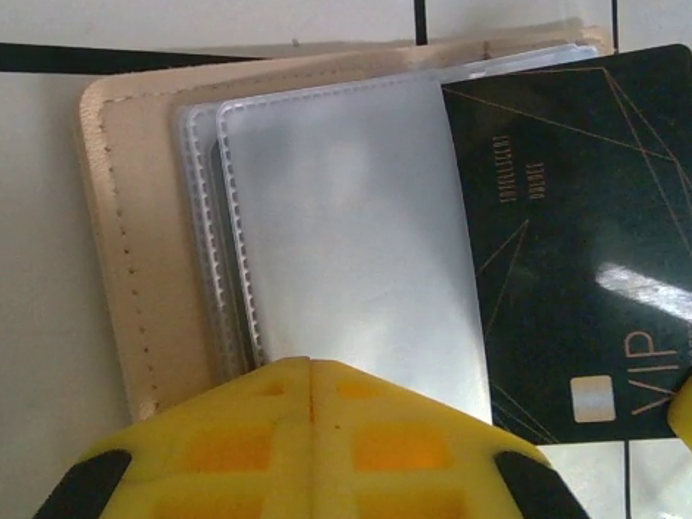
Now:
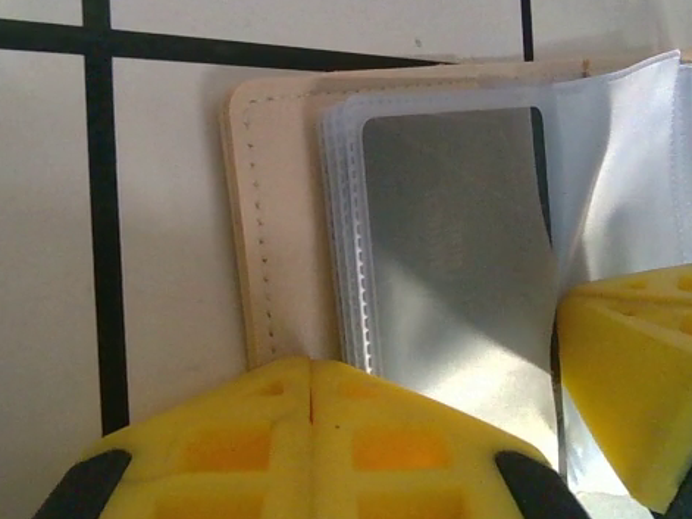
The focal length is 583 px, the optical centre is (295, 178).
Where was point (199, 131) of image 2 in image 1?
[32, 147]
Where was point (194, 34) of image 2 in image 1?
[23, 39]
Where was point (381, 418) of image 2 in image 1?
on the gripper
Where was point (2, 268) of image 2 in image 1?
out of view
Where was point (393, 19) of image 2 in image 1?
[267, 17]
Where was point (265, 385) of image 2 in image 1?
on the gripper
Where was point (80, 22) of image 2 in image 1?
out of view
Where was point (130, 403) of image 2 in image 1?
out of view
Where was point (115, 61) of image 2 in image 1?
out of view
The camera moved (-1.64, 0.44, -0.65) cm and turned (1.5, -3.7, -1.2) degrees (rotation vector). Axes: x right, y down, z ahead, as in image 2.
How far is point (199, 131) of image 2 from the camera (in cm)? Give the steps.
In image 1: (32, 147)
Lens distortion: small
Without the rotation = (32, 147) rotated by (-1.5, 3.7, 1.2) degrees = (77, 158)
Disparity in x = 77 - 199 = -122 px
Pixels from centre = 77 - 295 = -218 px
Depth = (focal length * move right - pixels from centre * move ahead) / disparity = (583 * (-1.64) - (-218) * (-0.65)) / (-122) = (-956.12 - 141.7) / (-122) = -1097.82 / (-122) = 9.0 cm
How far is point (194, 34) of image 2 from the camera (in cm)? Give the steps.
In image 1: (23, 39)
Lens distortion: small
Without the rotation = (23, 39) rotated by (-1.5, 3.7, 1.2) degrees = (72, 53)
Disparity in x = 72 - 194 = -122 px
Pixels from centre = 72 - 295 = -223 px
Depth = (focal length * move right - pixels from centre * move ahead) / disparity = (583 * (-1.64) - (-223) * (-0.65)) / (-122) = (-956.12 - 144.95) / (-122) = -1101.07 / (-122) = 9.0 cm
